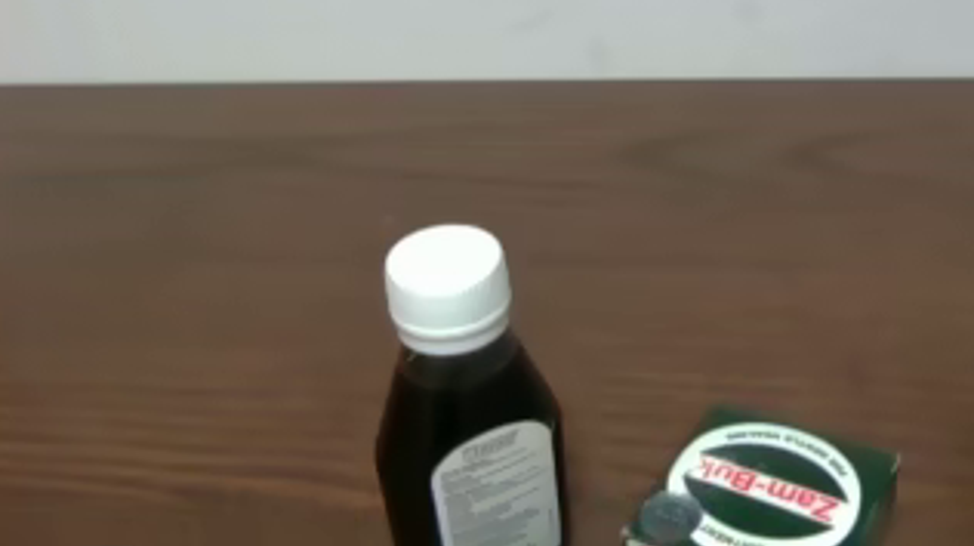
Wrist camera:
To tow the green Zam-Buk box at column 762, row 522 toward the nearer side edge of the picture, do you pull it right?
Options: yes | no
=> yes
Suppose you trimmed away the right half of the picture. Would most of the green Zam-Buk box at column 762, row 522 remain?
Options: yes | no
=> no
